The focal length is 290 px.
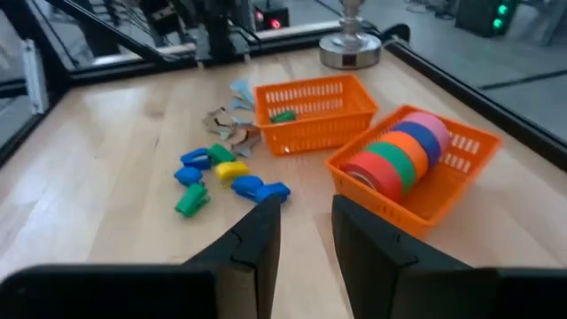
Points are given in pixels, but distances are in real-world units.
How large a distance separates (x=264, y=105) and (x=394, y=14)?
3785 millimetres

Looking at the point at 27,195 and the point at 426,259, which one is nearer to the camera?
the point at 426,259

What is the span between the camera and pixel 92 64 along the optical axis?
67.0 centimetres

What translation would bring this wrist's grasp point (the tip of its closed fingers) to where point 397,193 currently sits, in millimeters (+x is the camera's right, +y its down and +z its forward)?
(97, 15, 162)

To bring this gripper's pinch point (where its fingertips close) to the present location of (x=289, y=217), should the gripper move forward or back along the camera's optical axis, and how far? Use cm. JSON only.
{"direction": "forward", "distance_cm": 19.5}

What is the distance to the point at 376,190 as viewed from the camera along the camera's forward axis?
0.267m

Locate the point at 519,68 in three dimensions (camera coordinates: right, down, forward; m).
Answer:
(1.838, -0.698, 2.215)

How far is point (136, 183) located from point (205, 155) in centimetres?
9.3

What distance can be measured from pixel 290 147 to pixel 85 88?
0.524m

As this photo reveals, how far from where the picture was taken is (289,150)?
38.0 cm

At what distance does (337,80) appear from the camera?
43.1 centimetres

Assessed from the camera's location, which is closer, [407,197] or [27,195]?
[407,197]

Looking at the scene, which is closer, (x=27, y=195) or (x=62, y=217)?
(x=62, y=217)

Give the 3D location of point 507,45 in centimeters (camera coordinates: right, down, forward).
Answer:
(201.9, -101.6, 256.7)

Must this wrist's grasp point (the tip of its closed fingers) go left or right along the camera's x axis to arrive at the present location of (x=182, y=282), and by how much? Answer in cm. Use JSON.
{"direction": "left", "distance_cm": 2.2}

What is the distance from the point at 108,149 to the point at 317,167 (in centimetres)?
31.9

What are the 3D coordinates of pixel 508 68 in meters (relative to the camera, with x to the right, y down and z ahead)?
(1.769, -0.703, 2.231)

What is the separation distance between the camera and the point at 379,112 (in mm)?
446

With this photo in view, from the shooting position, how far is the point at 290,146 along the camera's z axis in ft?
1.234

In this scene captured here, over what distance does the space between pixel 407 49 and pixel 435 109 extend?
0.217m

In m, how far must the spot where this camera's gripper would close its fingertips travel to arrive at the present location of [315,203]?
0.211

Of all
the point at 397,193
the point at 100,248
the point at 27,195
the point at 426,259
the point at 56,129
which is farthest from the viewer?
the point at 56,129

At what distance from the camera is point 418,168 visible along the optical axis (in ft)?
0.924

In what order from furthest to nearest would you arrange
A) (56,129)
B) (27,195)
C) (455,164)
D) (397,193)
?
(56,129)
(27,195)
(455,164)
(397,193)

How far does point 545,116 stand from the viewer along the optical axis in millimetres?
1729

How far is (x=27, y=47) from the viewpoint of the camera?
0.561 m

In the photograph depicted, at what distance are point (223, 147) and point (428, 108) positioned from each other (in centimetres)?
31.4
